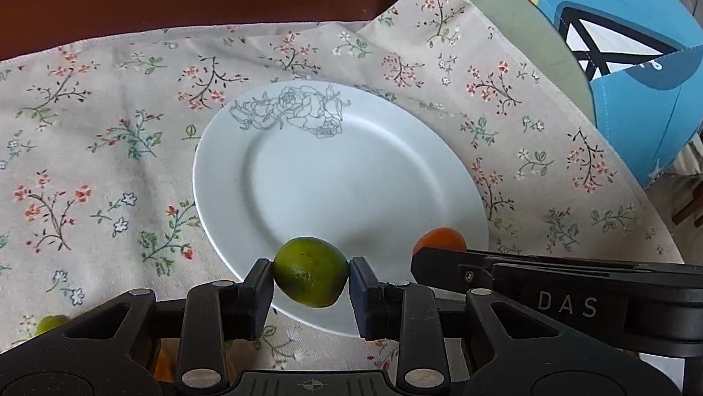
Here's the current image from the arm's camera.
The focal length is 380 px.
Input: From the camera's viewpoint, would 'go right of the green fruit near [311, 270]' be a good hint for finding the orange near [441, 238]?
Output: Yes.
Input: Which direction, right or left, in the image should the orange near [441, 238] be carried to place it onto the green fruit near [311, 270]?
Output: Left.
